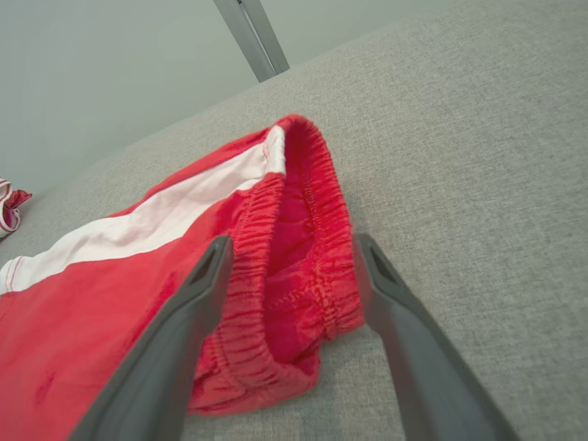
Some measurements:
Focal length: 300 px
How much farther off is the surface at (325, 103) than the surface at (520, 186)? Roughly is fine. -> 96 mm
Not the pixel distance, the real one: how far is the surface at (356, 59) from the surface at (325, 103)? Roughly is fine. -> 61 mm
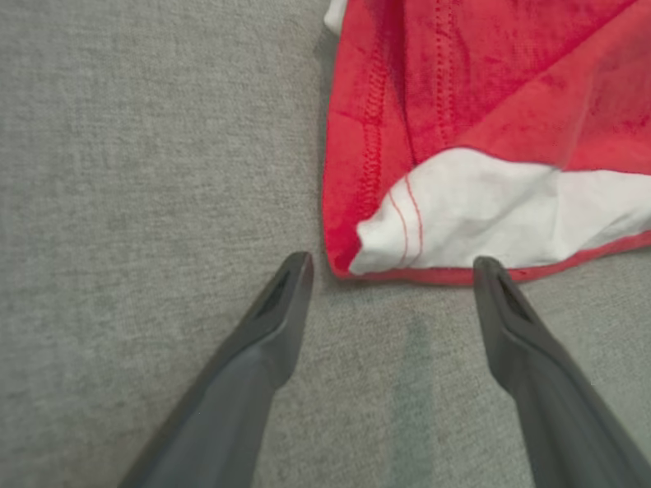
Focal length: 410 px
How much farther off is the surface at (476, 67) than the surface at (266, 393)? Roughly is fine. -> 53 mm
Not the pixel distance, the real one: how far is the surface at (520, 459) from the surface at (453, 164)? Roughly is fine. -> 93 mm
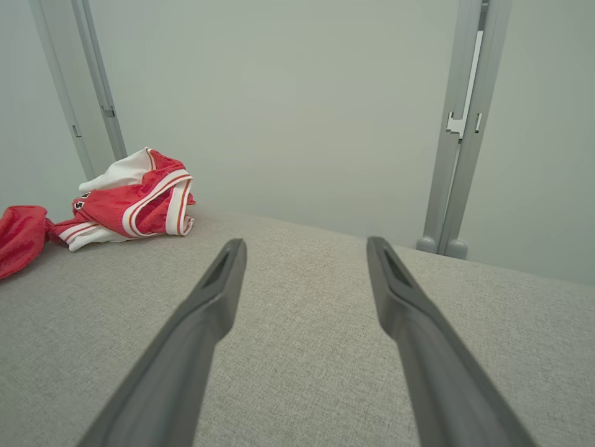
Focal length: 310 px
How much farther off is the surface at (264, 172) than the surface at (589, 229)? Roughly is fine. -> 222 mm
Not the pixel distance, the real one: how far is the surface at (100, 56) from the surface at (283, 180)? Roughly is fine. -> 605 mm
